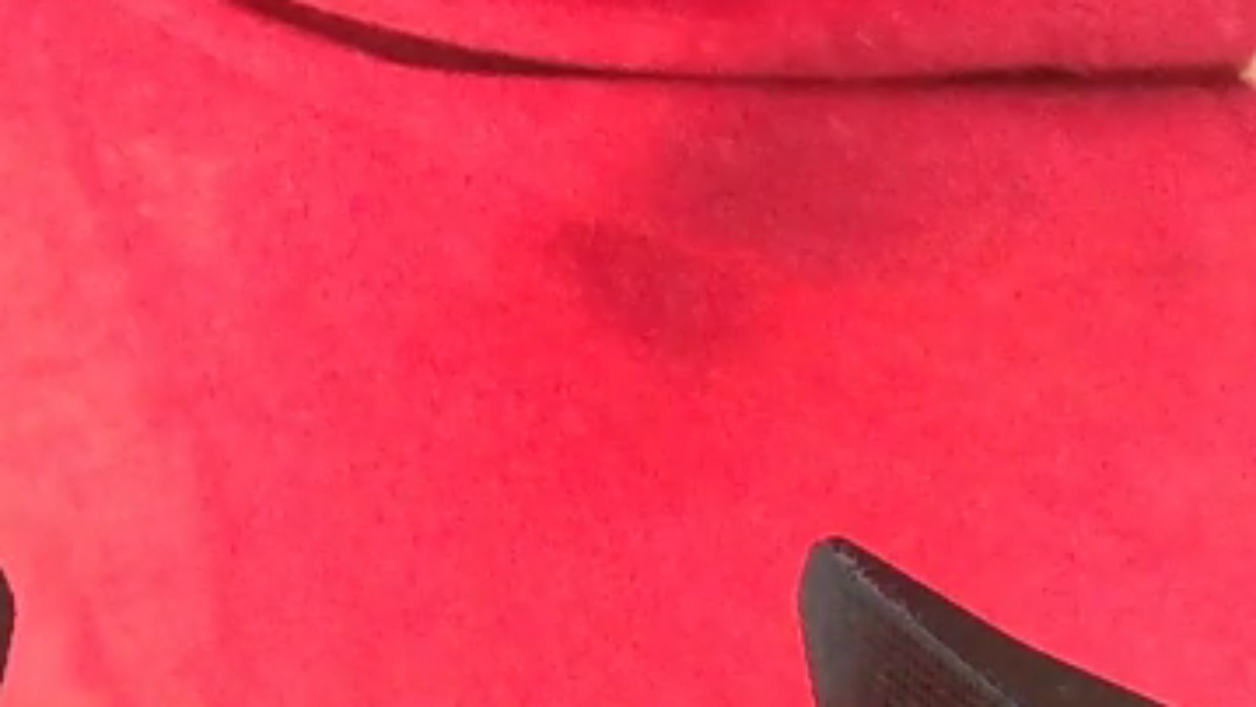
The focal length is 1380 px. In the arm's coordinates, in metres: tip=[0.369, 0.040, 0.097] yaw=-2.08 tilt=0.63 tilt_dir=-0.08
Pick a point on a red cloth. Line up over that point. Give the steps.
Red cloth: at (267, 89)
Going straight down, the gripper lands at: (562, 363)
Offset right in the picture: about -0.049 m
Offset up in the picture: about 0.044 m
Picture right, in the arm's axes = (cos(yaw), sin(yaw)) = (cos(-2.08), sin(-2.08)) = (-0.487, -0.873)
Picture up, in the arm's axes = (-sin(yaw), cos(yaw)) = (0.873, -0.487)
Move = offset right * picture right + offset up * picture up = -0.049 * (-0.487, -0.873) + 0.044 * (0.873, -0.487) = (0.062, 0.021) m
Target = tip + move = (0.369, 0.040) + (0.062, 0.021) = (0.431, 0.061) m
Length of the move = sqrt(0.062^2 + 0.021^2) = 0.065 m
Lined up already (within 0.02 m)? 0.065 >= 0.02, so no
